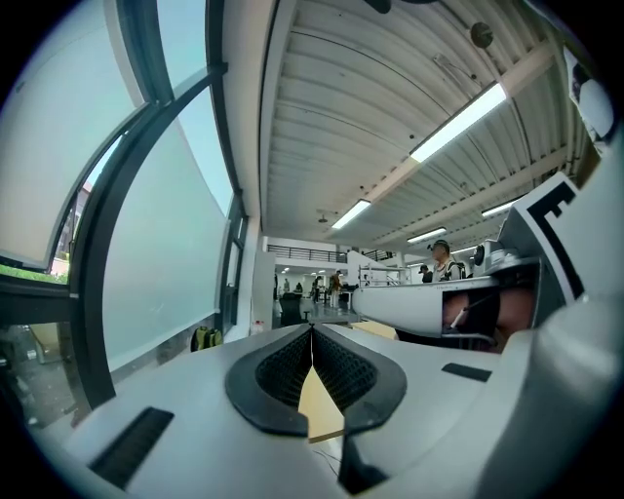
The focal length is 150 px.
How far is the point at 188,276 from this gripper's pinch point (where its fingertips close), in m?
1.349

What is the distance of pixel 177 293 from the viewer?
0.833 m

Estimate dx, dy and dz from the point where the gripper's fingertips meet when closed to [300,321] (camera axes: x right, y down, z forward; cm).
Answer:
(-24.2, 147.5, 298.0)

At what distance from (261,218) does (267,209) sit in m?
0.315

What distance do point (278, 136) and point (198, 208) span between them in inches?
49.33

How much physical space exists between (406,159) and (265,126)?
1834mm

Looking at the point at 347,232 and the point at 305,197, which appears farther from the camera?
the point at 347,232

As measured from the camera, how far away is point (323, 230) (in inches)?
168.42

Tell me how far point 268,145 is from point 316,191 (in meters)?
1.260

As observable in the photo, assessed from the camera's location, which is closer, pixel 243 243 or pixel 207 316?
pixel 207 316

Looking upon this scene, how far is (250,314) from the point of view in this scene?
8.168ft

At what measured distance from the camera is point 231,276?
2328 mm

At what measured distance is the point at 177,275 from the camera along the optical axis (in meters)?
0.838

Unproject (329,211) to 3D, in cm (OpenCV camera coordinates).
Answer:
(39.6, -92.9, 321.9)

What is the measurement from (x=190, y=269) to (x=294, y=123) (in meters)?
1.806

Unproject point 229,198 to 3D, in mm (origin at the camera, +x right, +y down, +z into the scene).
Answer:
(-1192, -791, 1922)

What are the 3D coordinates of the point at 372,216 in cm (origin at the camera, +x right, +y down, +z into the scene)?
(147.6, -85.4, 333.3)

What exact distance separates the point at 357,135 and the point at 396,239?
3774mm

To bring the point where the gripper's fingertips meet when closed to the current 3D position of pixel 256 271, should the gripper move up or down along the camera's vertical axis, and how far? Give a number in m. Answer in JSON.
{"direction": "down", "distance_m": 0.317}

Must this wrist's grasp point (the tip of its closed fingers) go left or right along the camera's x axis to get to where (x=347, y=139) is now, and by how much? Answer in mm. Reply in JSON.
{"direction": "right", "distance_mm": 429}

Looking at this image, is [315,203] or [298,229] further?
[298,229]

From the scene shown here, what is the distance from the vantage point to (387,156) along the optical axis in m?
1.656

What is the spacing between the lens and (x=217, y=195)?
1.479m

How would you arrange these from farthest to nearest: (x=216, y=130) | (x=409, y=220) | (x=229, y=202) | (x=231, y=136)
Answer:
(x=409, y=220) > (x=229, y=202) > (x=231, y=136) > (x=216, y=130)

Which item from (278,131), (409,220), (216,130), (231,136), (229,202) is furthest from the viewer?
(409,220)

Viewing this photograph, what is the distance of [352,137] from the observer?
146.7 centimetres

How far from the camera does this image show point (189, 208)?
0.915m
